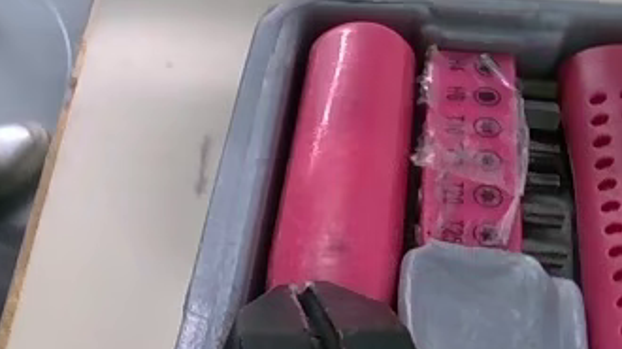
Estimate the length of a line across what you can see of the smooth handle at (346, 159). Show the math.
True span ≈ 1.9 cm
Opposite edges: (291, 150), (410, 171)
Span in the image = sqrt((410 - 291)^2 + (171 - 150)^2) = 121 px
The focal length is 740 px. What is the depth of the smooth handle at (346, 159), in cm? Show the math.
Depth = focal length * true span / span in the image = 740 * 1.9 / 121 = 11.6 cm
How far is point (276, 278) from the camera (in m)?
0.109
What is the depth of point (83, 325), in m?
0.117
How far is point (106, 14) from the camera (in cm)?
15.9
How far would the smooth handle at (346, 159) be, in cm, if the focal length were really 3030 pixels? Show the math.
Depth = focal length * true span / span in the image = 3030 * 1.9 / 121 = 47.6 cm
